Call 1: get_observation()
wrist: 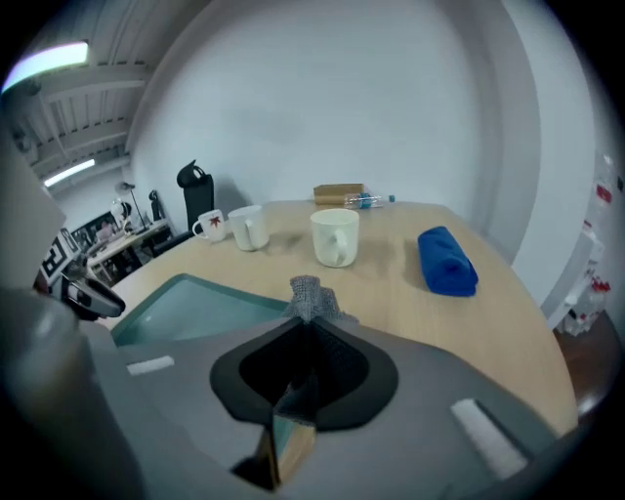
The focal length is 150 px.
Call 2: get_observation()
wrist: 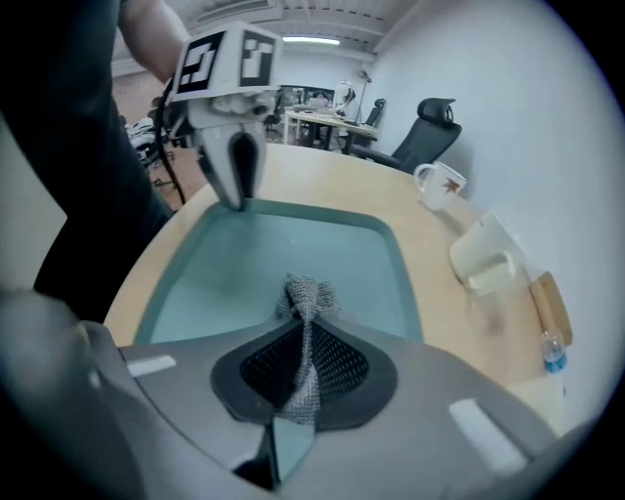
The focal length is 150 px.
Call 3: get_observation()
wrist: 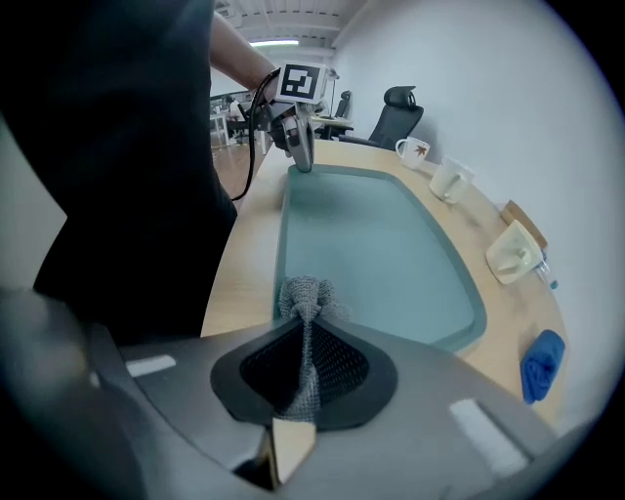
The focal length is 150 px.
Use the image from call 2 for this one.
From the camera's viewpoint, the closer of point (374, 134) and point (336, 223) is point (336, 223).
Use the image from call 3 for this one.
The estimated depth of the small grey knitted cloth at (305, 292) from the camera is 12 centimetres.
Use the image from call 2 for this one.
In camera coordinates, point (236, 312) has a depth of 11 centimetres.
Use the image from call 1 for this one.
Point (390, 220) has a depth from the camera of 44 centimetres.
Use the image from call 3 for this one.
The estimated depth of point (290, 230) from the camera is 18 centimetres.
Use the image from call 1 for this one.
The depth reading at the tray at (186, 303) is 20 centimetres.
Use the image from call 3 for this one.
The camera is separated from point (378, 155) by 44 centimetres.
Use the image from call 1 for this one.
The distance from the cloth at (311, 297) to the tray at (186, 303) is 24 centimetres.
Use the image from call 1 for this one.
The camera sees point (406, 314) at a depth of 15 centimetres.
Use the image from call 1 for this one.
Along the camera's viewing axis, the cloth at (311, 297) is 11 centimetres out.
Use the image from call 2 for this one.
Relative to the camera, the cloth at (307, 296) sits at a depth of 12 centimetres.
